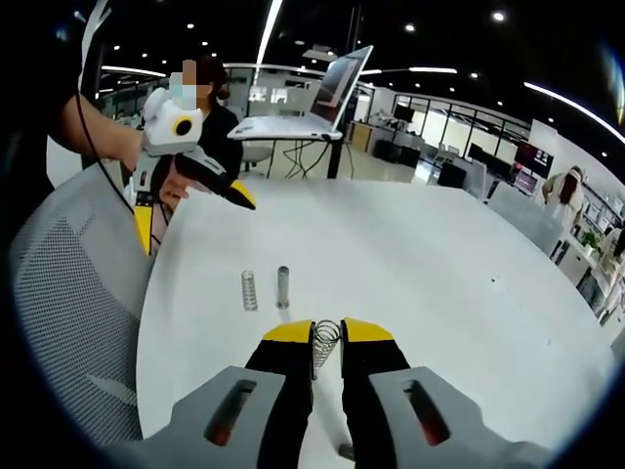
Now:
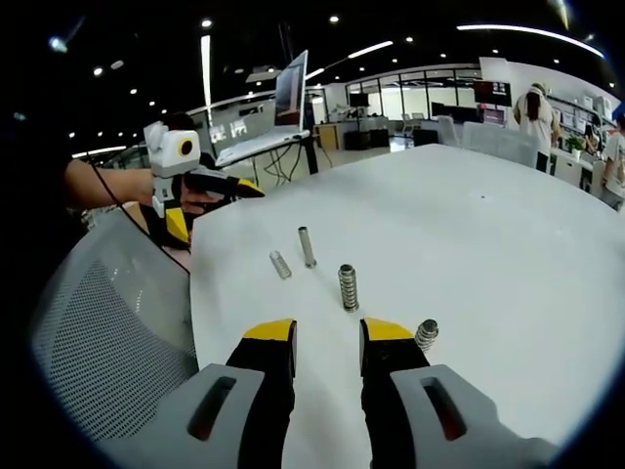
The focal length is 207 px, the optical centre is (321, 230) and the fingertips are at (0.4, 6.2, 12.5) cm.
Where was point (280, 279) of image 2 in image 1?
[244, 308]
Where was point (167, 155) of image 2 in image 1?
[158, 131]
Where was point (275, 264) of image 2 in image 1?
[244, 286]
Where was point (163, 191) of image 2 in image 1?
[142, 175]
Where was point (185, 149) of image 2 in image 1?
[181, 129]
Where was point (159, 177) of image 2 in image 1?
[146, 152]
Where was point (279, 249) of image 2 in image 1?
[254, 271]
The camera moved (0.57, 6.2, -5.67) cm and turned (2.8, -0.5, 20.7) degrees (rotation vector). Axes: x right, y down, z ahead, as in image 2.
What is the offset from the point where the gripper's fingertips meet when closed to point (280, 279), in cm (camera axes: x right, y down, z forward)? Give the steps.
Match in image 1: (244, 308)
Lens distortion: too large to triangulate
Depth by eye ≈ 27.3 cm
Right of the camera ≈ -5.5 cm
Down from the camera ≈ 6.6 cm
Offset = (right, down, depth) - fingertips = (-5.5, 6.6, 27.3) - (0.4, 6.2, 12.5) = (-5.9, 0.4, 14.8) cm
Between the fingers? no
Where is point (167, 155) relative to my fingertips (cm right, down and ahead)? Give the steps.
Match in image 1: (158, 131)
Lens distortion: too large to triangulate
Depth by eye ≈ 18.8 cm
Right of the camera ≈ -18.7 cm
Down from the camera ≈ -9.1 cm
Offset = (right, down, depth) - fingertips = (-18.7, -9.1, 18.8) - (0.4, 6.2, 12.5) = (-19.1, -15.3, 6.3) cm
Between the fingers? no
